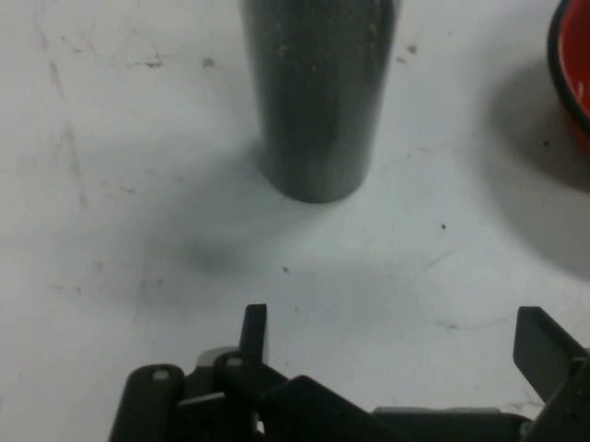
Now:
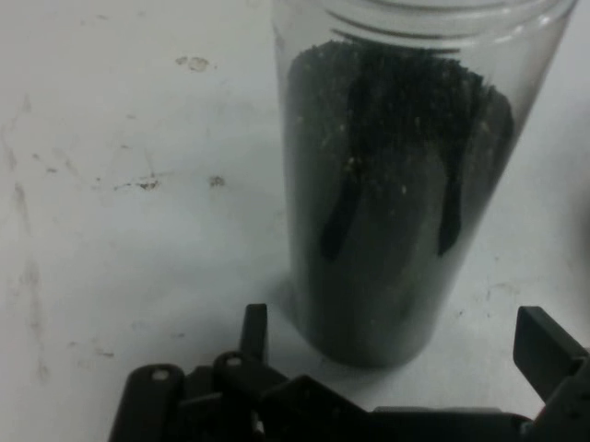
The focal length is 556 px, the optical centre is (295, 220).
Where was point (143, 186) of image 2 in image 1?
[150, 65]
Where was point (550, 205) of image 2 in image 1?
[470, 88]
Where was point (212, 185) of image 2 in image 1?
[204, 66]
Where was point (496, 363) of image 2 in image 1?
[406, 203]
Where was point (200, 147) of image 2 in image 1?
[195, 33]
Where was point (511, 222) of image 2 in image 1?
[436, 101]
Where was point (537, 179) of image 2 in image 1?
[464, 66]
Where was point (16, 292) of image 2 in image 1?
[58, 145]
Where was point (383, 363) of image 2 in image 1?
[324, 200]
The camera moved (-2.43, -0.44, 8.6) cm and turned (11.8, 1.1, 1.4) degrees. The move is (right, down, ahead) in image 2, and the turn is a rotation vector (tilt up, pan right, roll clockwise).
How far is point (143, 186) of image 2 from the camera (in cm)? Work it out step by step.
In image 1: (150, 65)
Lens distortion: small
With the camera's turn undone = (150, 65) rotated by (-11.8, -1.1, -1.4) degrees = (141, 186)
Shift in x = 141 - 143 = -2 px, too small to triangulate
Depth by eye ≈ 29.0 cm
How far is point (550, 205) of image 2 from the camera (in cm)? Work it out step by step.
In image 1: (470, 88)
Lens distortion: small
With the camera's turn undone = (470, 88) rotated by (-11.8, -1.1, -1.4) degrees = (452, 201)
Shift in x = 452 - 550 = -98 px
Pixels from centre = 452 - 295 = 157 px
Depth = (focal length × move right - pixels from centre × move ahead) / shift = (556 × (-2.43) - 157 × 8.6) / (-98) = (-1351.08 - 1350.2) / (-98) = -2701.28 / (-98) = 27.6 cm
